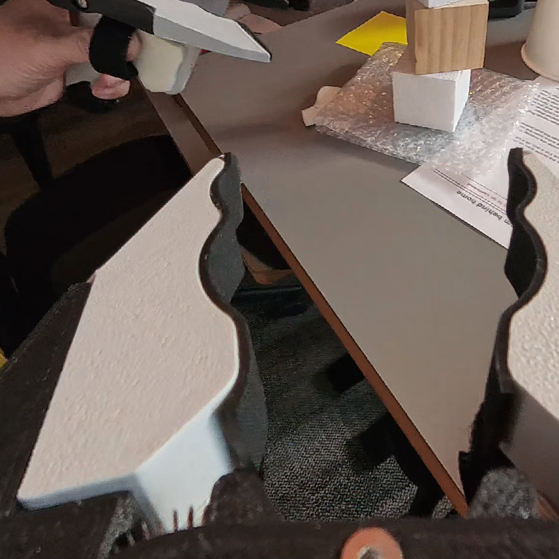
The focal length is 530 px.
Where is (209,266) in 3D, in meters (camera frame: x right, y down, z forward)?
(-0.011, -0.003, 0.100)

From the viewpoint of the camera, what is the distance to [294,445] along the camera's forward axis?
4.372 ft

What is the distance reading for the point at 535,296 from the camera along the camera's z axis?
8.1 centimetres

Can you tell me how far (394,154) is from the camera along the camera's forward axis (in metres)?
0.38

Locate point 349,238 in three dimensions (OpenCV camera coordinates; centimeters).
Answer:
(4.9, -2.9, 34.5)

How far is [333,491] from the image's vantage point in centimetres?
125.4

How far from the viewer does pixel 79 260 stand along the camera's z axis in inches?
33.74

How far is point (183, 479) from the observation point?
0.07 metres

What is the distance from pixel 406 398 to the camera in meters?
0.28

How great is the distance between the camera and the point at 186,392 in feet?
0.26

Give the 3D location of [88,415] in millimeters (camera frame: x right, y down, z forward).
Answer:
(-23, 16, 78)

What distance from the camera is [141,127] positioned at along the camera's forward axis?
218.6 centimetres
